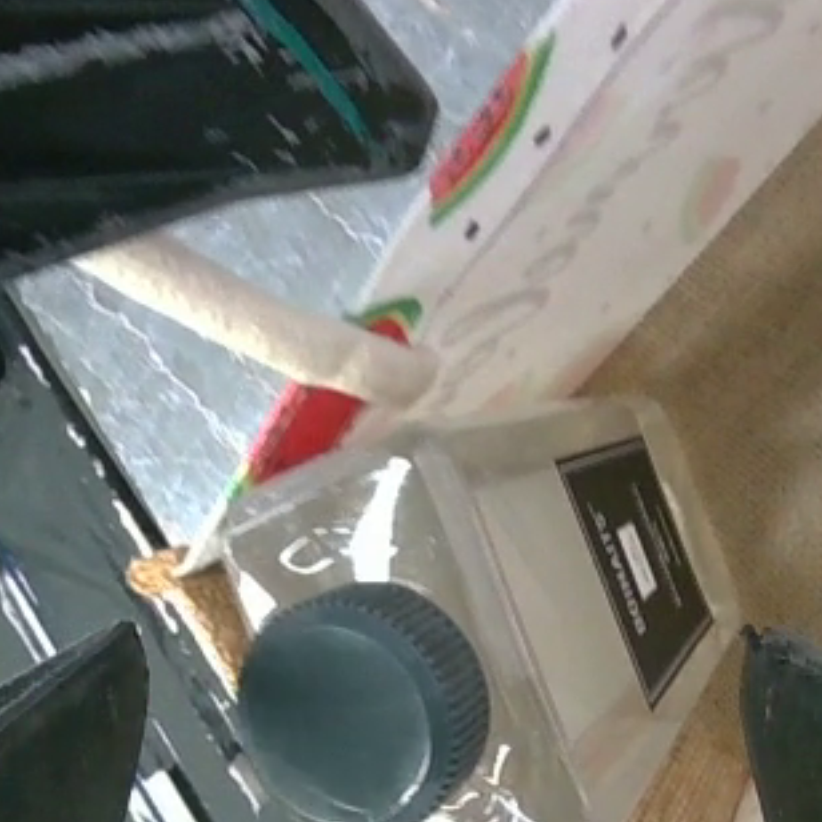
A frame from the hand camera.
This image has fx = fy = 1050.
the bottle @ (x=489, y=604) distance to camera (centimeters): 15
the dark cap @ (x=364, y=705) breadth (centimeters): 4
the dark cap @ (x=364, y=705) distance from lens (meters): 0.14
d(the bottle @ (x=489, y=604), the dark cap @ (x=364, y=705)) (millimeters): 24
